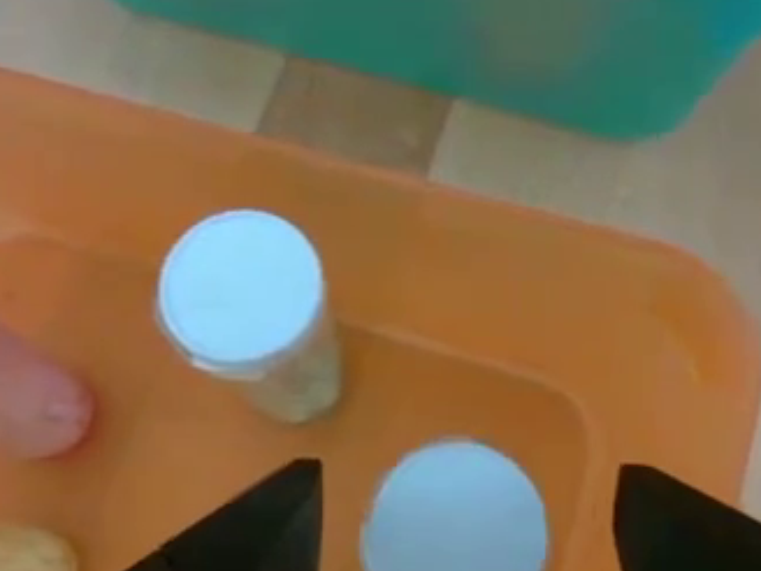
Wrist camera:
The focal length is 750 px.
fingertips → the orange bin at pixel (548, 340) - 61 mm
